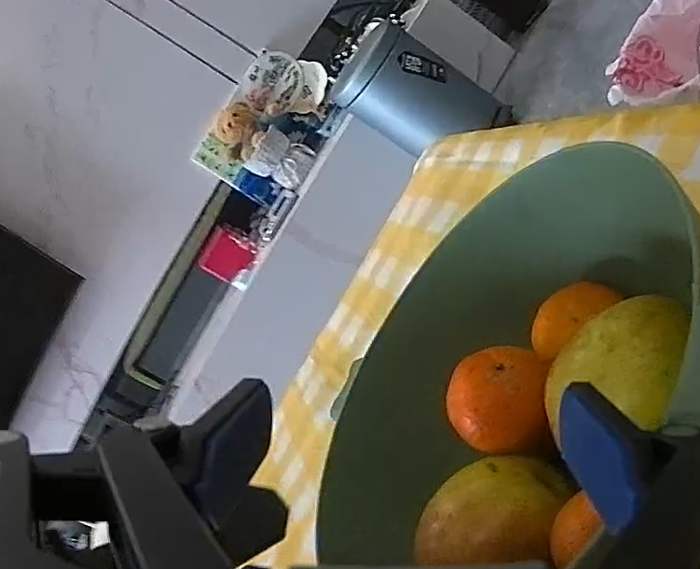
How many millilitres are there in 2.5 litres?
There are 2,500 millilitres in 2.5 litres.

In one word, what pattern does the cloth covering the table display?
Checkered

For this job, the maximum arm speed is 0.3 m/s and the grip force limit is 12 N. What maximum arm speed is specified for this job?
0.3 m/s

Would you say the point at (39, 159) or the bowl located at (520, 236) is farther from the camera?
Probably the point at (39, 159).

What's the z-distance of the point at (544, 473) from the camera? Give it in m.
Approximately 0.24 m.

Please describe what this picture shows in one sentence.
A robotic gripper is positioned over a large green container of orange and yellow-green fruit on a cloth-covered table, with a cluttered counter and a grey cylindrical bin in the background.

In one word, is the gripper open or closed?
Open

